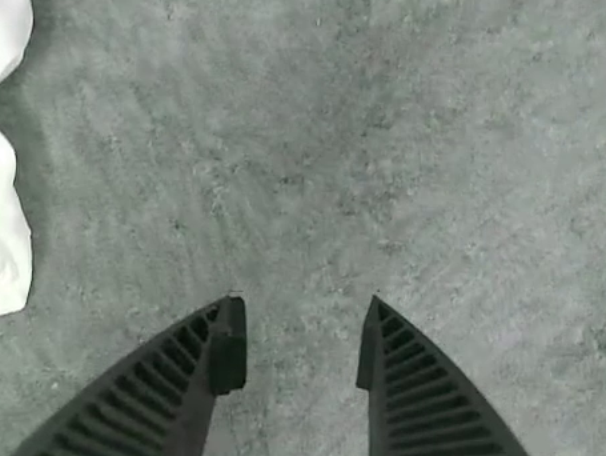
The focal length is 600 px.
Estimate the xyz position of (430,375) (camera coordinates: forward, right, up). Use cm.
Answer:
(10.9, 2.3, -2.6)

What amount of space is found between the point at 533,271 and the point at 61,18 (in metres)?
0.257

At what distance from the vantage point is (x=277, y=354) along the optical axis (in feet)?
0.917

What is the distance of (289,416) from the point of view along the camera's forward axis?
280mm

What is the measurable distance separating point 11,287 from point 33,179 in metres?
0.047

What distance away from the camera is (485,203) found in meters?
0.307

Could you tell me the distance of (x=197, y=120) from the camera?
275mm

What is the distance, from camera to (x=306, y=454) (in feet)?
0.922

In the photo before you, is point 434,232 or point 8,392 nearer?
point 8,392

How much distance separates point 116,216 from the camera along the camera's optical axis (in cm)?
26.5

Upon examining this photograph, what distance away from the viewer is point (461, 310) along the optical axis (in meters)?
0.301

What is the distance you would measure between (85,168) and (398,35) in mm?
163

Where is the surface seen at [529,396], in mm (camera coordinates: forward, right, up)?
(308, 114, -85)

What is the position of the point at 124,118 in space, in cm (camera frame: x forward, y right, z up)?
(26.7, -8.0, 4.9)

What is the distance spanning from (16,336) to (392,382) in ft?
0.661

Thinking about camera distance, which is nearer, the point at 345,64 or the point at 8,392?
the point at 8,392

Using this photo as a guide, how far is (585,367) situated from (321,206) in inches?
6.36

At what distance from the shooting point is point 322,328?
0.285m

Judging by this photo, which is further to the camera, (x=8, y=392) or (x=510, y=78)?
(x=510, y=78)

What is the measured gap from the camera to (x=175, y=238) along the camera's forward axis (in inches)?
10.66

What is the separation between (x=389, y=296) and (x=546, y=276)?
0.281 ft
